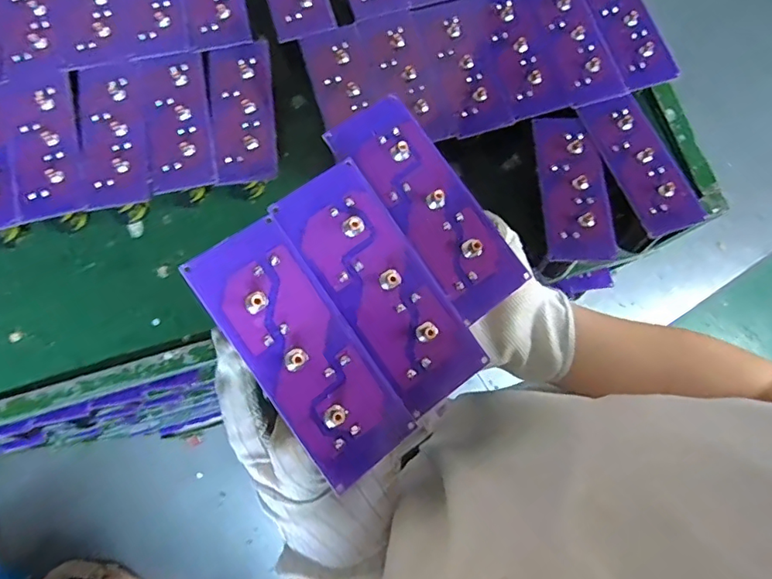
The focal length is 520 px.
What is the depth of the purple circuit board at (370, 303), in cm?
28.4
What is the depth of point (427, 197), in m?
0.295
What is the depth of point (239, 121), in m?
0.461
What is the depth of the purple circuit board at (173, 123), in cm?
45.8
